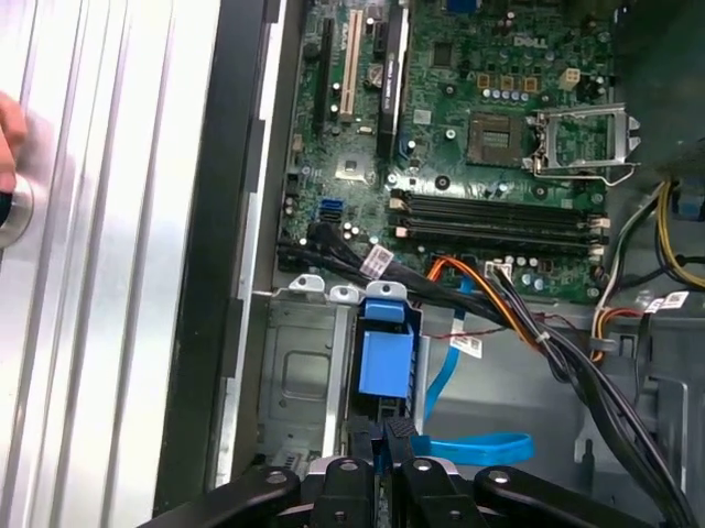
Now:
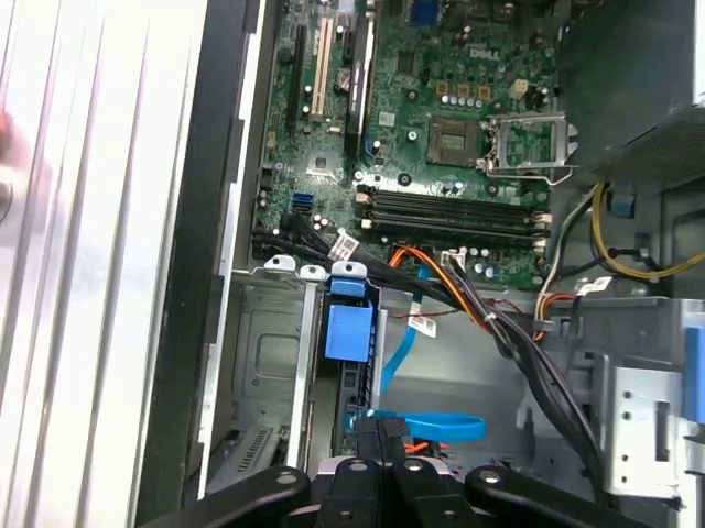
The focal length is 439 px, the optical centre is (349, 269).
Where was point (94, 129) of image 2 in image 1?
[114, 135]
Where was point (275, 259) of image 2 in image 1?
[302, 278]
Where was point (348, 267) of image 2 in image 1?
[385, 288]
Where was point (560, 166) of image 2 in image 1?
[618, 164]
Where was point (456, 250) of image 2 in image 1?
[501, 260]
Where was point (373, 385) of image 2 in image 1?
[415, 417]
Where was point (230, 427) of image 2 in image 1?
[256, 451]
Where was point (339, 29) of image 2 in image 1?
[370, 21]
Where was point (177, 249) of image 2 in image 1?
[191, 269]
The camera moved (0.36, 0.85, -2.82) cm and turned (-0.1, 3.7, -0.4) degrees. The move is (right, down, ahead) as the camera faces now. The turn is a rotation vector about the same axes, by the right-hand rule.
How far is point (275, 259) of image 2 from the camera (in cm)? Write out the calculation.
Same point in image 1: (302, 278)
Lens distortion: small
Corrected for the turn = (302, 278) rotated by (0.1, -3.7, 0.4) degrees = (273, 277)
Parallax in y = 277 - 259 = 18 px
Pixels from centre = 277 - 269 = 8 px
Depth = (focal length * move down - pixels from centre * move ahead) / parallax = (439 * 0.85 - 8 * (-2.82)) / 18 = (373.15 - (-22.56)) / 18 = 395.71 / 18 = 22.0 cm
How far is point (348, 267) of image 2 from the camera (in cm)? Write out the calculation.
Same point in image 1: (385, 288)
Lens distortion: small
Corrected for the turn = (385, 288) rotated by (0.1, -3.7, 0.4) degrees = (356, 287)
Parallax in y = 287 - 267 = 20 px
Pixels from centre = 287 - 269 = 18 px
Depth = (focal length * move down - pixels from centre * move ahead) / parallax = (439 * 0.85 - 18 * (-2.82)) / 20 = (373.15 - (-50.76)) / 20 = 423.91 / 20 = 21.2 cm
